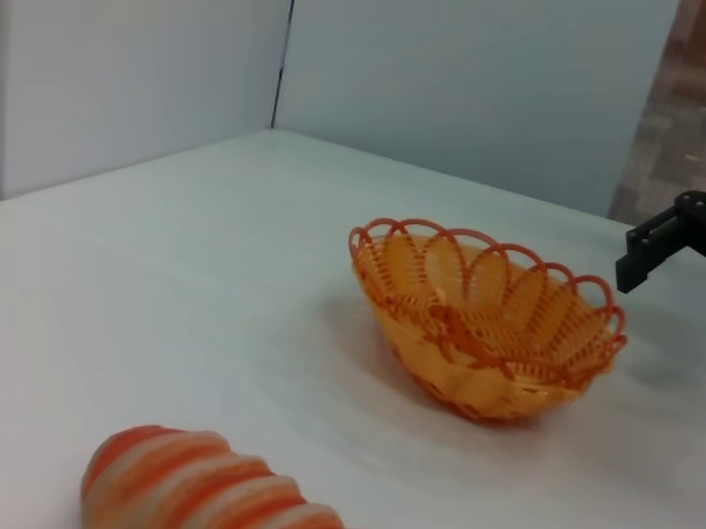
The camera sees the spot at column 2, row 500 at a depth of 29.9 centimetres.
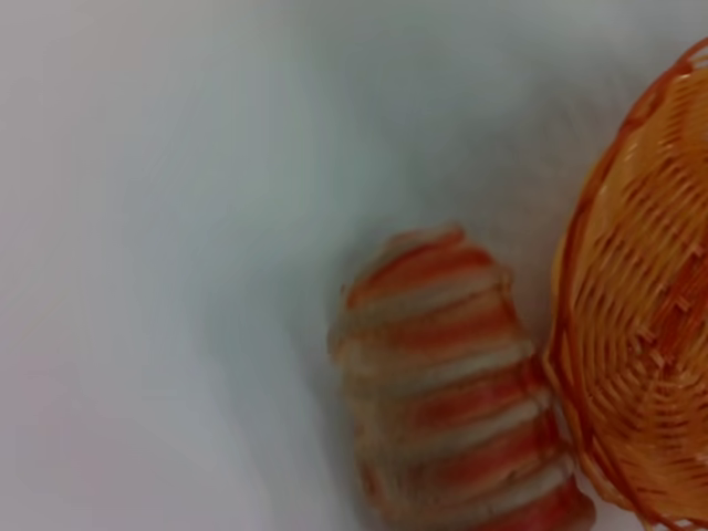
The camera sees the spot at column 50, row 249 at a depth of 21.1 centimetres.
